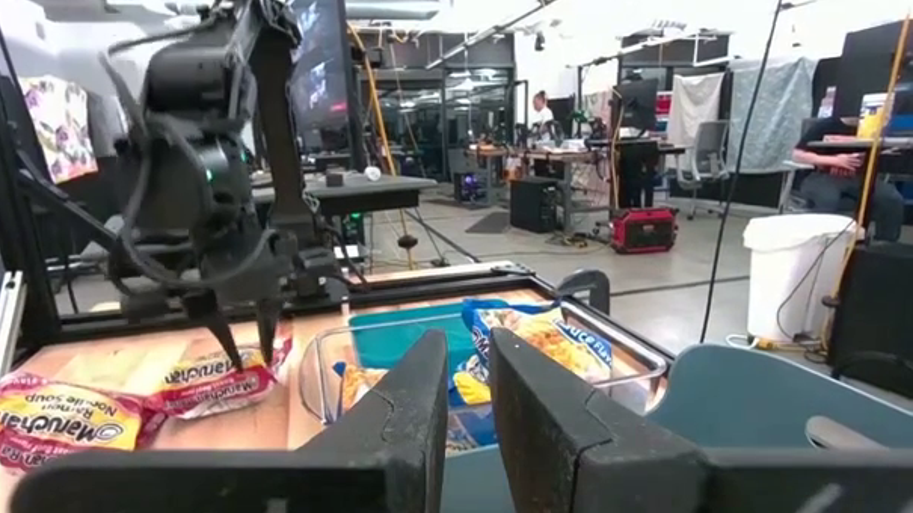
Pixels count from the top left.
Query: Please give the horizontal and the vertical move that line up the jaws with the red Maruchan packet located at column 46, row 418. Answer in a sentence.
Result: Translate 30.9 centimetres to the left and 19.2 centimetres down.
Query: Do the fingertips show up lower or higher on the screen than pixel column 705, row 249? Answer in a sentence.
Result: The fingertips are lower in the photo.
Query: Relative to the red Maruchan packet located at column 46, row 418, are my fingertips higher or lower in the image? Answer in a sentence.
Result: The fingertips are higher in the image.
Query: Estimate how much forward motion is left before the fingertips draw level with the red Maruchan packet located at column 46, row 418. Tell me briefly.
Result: Looks like 21.5 centimetres.
